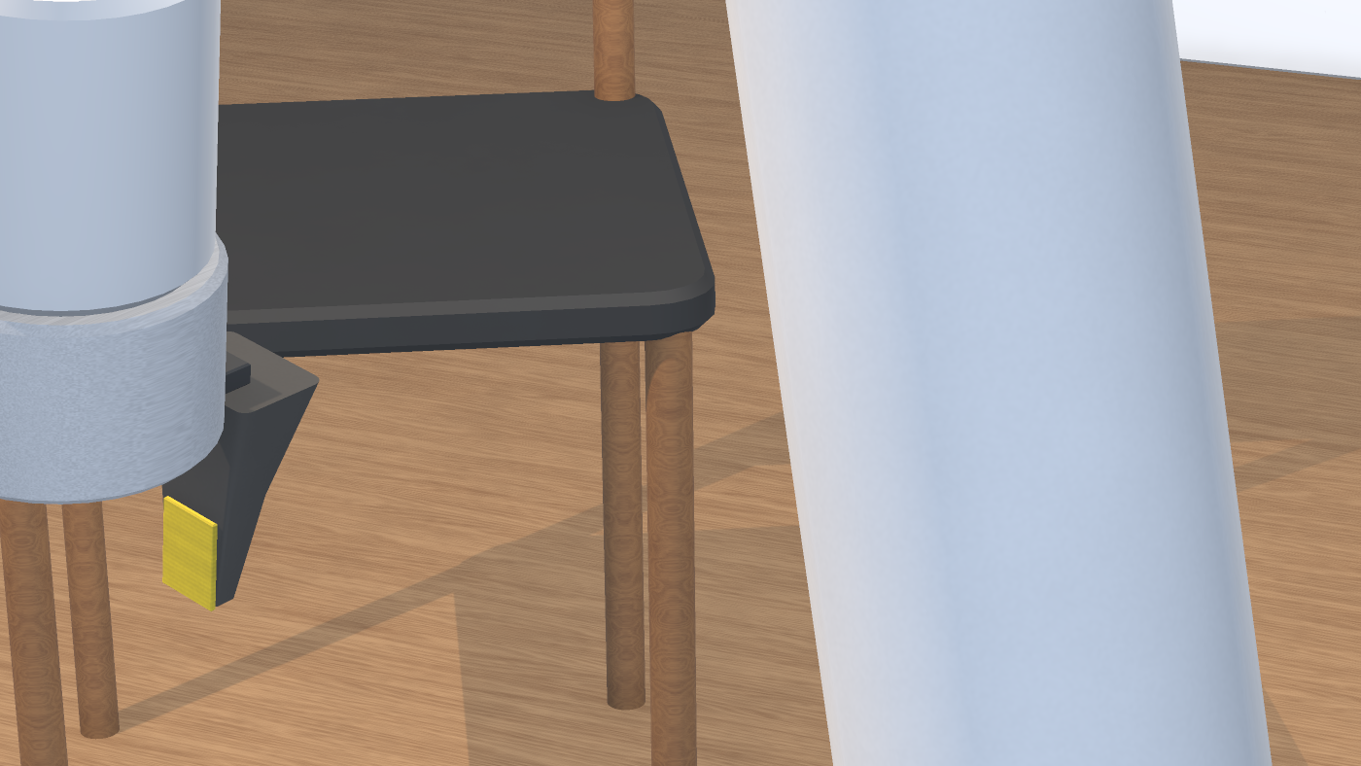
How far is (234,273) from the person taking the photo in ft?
6.741

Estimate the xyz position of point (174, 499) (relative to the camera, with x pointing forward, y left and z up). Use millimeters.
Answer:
(859, 124, -29)

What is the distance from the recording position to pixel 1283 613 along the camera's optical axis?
2.677m

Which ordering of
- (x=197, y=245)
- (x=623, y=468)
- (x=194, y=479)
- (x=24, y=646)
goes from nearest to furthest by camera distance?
1. (x=197, y=245)
2. (x=194, y=479)
3. (x=24, y=646)
4. (x=623, y=468)

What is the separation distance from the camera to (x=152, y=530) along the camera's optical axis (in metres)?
2.849

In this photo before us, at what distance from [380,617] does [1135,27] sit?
7.734ft

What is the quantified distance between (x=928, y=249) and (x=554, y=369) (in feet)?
9.269

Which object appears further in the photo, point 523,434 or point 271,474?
point 523,434

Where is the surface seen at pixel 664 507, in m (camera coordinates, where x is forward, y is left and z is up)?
(2.068, 0.009, -0.074)

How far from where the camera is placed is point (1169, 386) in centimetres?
35.9

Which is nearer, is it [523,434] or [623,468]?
[623,468]

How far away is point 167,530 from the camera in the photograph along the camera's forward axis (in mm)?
863

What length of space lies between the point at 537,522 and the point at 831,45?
8.228 ft

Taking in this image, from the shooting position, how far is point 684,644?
6.899ft

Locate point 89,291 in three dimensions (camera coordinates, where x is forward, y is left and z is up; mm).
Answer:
(754, 127, 20)

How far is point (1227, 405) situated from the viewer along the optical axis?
3.075 m

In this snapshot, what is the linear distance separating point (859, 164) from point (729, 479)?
258.0 cm

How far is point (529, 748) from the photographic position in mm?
2483

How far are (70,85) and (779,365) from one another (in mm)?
384

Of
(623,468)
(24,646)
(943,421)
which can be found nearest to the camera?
(943,421)

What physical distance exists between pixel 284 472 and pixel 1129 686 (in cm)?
262.9

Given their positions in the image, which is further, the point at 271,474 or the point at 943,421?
the point at 271,474

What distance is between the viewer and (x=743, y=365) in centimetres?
318.0
